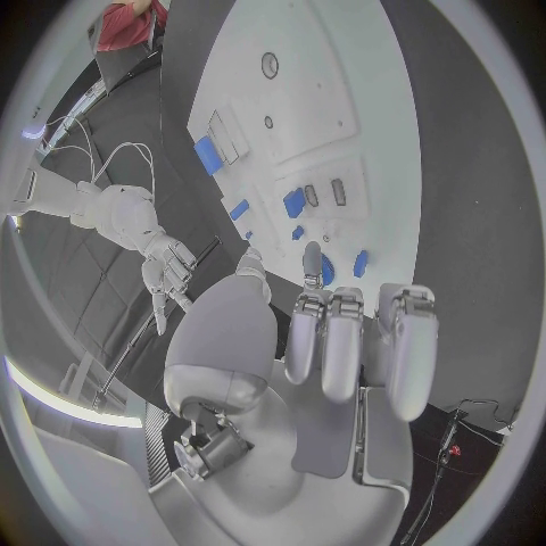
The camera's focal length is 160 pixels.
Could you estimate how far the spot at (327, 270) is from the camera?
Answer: 0.225 m
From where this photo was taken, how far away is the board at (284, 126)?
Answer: 0.131 m
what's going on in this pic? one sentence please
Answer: a robot hand with metallic-looking fingers reaches toward a white surface with blue pieces and cutouts on it, while a white robot arm and hand show on the left.
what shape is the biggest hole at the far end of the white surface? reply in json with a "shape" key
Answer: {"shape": "round"}
